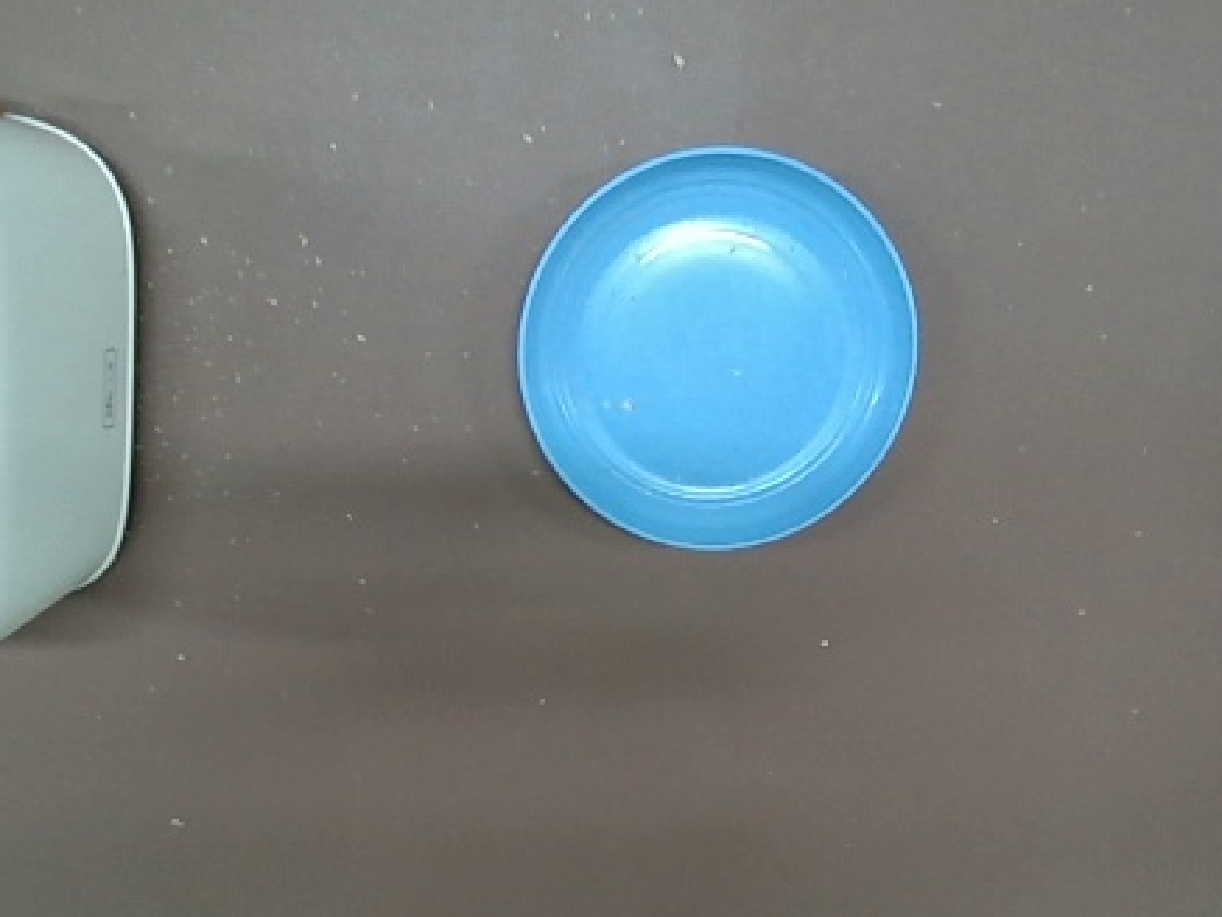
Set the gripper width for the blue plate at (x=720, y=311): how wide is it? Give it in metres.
Just about 0.199 m.
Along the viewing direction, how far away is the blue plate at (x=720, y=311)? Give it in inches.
It's 21.6 in away.
